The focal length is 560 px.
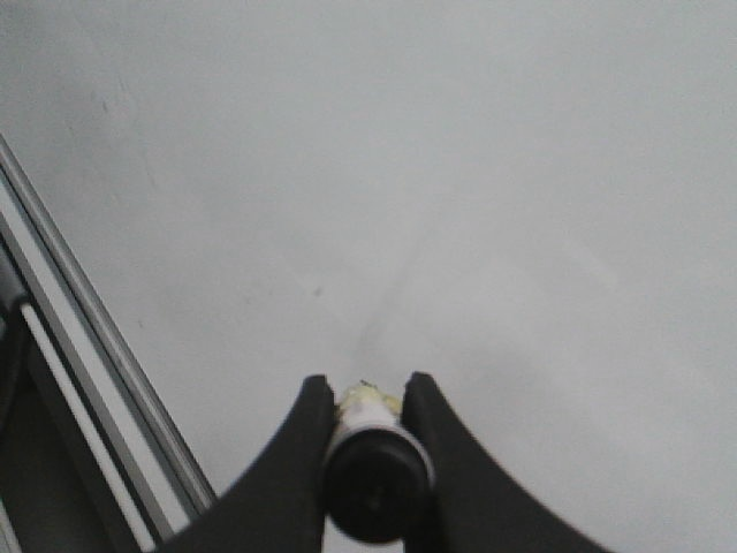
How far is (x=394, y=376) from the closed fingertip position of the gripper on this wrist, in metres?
0.136

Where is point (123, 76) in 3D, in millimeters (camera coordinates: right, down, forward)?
(-158, -119, 361)

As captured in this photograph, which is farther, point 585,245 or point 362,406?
point 585,245

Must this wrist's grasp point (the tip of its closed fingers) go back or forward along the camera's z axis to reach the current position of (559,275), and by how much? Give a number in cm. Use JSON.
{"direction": "forward", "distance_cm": 8.3}

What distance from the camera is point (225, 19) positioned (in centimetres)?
29.6

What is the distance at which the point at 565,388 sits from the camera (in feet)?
0.666

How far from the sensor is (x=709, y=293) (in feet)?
0.565

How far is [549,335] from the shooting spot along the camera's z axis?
0.672 feet

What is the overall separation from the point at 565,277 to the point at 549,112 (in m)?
0.058

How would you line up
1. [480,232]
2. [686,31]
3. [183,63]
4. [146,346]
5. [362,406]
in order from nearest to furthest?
[362,406] → [686,31] → [480,232] → [183,63] → [146,346]

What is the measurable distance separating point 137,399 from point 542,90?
326 mm

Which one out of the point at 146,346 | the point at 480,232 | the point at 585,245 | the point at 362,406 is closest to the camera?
the point at 362,406

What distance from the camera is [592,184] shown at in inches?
7.49

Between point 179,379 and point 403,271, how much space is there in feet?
0.632

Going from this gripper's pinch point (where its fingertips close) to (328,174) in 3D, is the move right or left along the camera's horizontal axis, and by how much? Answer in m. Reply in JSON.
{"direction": "left", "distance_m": 0.021}

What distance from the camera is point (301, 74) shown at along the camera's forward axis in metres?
0.268

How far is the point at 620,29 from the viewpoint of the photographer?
0.181m

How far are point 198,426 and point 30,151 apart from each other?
11.01 inches

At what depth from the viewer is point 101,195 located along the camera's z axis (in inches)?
15.60

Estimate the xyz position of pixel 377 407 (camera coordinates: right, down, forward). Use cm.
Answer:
(0.1, 2.4, 9.6)

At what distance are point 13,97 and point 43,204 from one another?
0.098 metres

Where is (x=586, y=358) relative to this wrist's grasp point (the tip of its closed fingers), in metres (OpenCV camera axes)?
(0.074, 0.001, 0.080)

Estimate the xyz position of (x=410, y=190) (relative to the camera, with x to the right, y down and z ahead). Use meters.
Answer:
(0.016, -0.031, 0.236)

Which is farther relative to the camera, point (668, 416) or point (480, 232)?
point (480, 232)

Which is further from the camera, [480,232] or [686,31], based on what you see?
[480,232]

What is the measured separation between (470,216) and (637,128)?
0.065 m

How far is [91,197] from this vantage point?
40.5 cm
